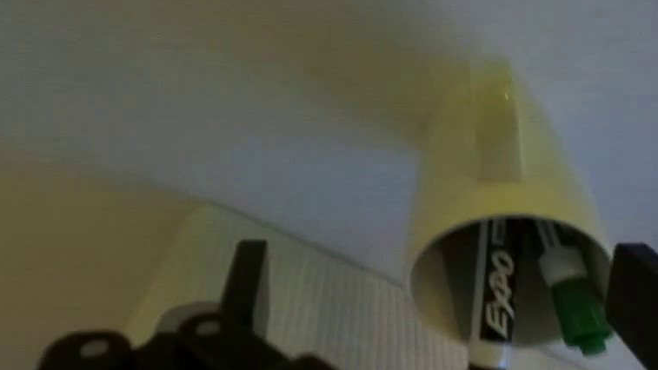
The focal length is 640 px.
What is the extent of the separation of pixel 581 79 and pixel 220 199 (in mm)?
211

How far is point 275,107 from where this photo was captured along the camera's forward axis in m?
0.336

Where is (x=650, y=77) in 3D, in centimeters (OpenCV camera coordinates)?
(15.0, -5.0, 30.0)

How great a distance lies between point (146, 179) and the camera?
38.2 cm

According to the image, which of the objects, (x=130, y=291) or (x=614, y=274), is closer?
(x=614, y=274)

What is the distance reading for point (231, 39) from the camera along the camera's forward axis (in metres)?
0.312

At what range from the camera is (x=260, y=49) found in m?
0.313

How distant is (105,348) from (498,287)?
0.546 ft

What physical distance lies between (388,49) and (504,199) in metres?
0.120

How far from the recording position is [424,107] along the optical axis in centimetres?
32.5

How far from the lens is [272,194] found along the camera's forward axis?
377mm

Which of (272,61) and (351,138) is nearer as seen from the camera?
(272,61)

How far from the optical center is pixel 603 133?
32.4cm

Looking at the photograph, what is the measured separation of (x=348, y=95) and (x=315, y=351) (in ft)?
0.443

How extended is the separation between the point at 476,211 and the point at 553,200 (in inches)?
1.02

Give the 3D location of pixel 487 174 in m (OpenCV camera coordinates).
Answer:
(0.056, -0.004, 0.227)

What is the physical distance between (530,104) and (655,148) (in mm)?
86

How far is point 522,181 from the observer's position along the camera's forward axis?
0.220 metres

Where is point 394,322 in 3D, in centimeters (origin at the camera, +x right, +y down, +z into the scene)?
(3.9, 8.3, 38.7)

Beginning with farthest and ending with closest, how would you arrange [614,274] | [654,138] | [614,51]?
[654,138] > [614,51] > [614,274]

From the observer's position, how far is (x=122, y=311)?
0.477m

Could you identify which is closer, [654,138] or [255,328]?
[255,328]

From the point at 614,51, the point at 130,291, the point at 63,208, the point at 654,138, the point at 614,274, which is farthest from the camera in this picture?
the point at 130,291
